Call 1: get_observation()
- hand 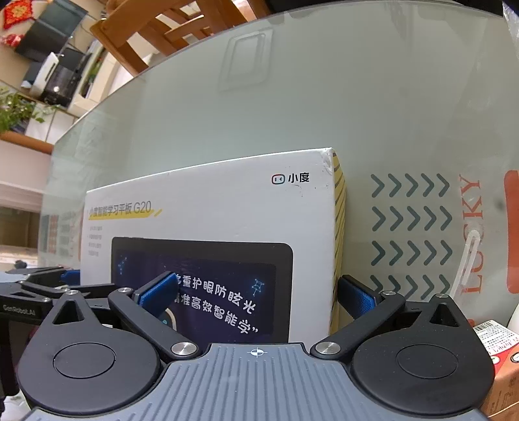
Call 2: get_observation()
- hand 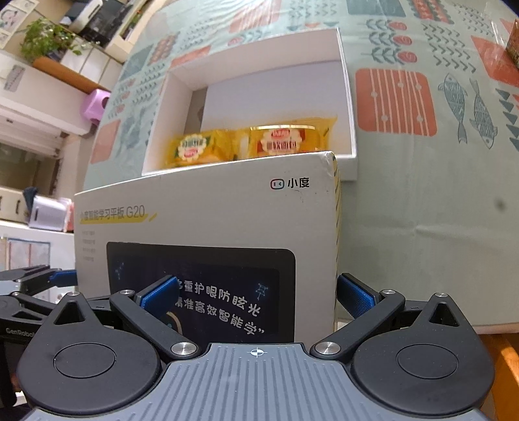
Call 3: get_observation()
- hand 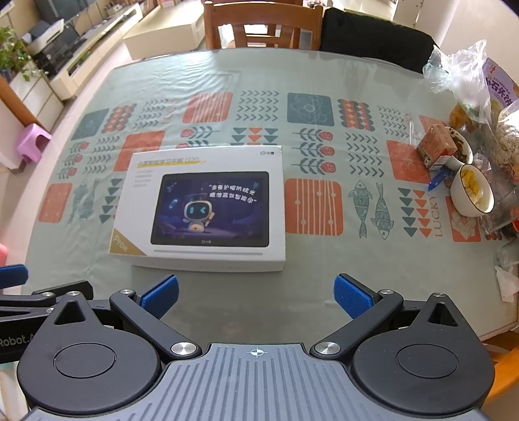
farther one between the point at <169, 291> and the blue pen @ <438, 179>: the blue pen @ <438, 179>
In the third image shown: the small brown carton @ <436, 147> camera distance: 0.362 m
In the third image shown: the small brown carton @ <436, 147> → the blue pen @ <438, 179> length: 0.067 m
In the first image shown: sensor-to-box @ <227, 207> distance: 0.122 m
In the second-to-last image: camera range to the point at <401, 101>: 0.226 m
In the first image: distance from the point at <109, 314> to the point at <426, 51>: 0.314 m
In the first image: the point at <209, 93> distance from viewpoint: 0.253 m
